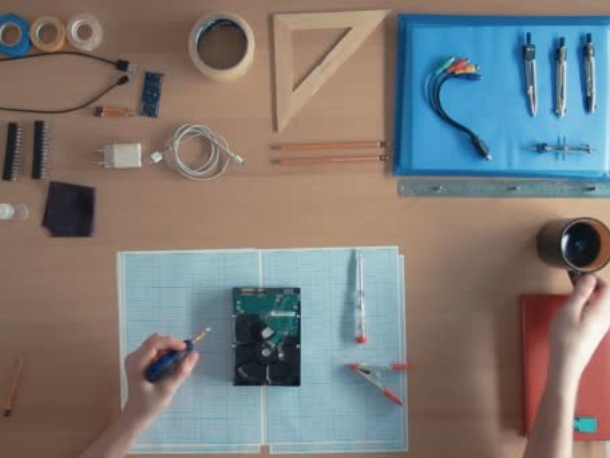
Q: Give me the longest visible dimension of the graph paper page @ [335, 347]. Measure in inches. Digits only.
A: 11.4
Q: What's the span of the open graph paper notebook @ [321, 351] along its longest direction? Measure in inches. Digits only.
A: 16.7
